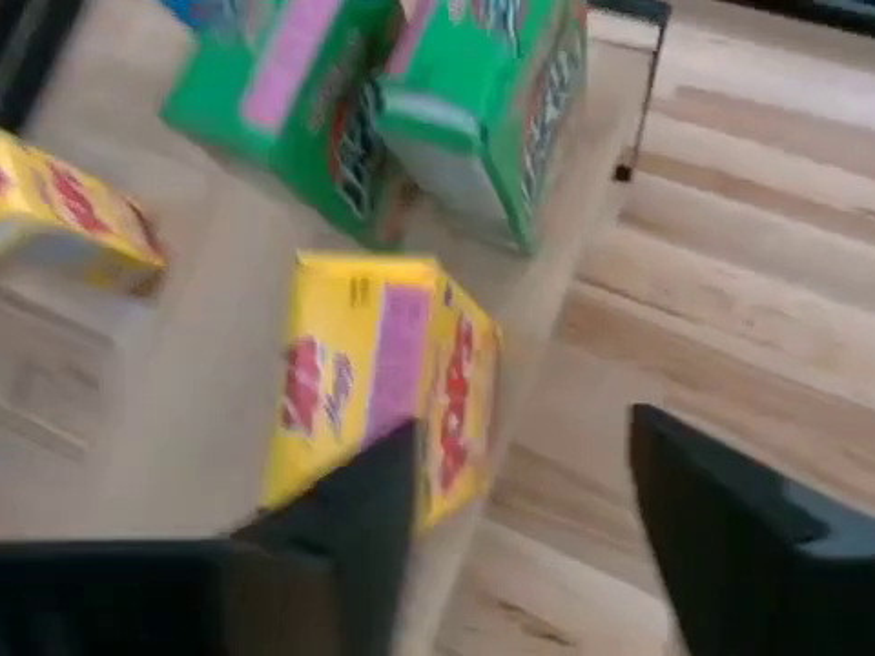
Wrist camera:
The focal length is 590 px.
> What's the camera's distance to the green cereal box at (485, 66)?
A. 10.2 cm B. 15.6 cm
B
> Sideways move to line up with the glossy yellow box at (55, 221), please.
A. 28.2 cm left B. 28.2 cm right
A
> How do I reposition the tool tip sideways and up or down so it's aimed at the green cereal box at (485, 66)?
A. 0.8 cm left; 6.6 cm up B. 0.8 cm left; 6.6 cm down
A
> What's the approach-axis offset to the glossy yellow box at (55, 221) from the fingertips?
A. 55.3 cm B. 28.2 cm C. 39.5 cm D. 20.1 cm
B
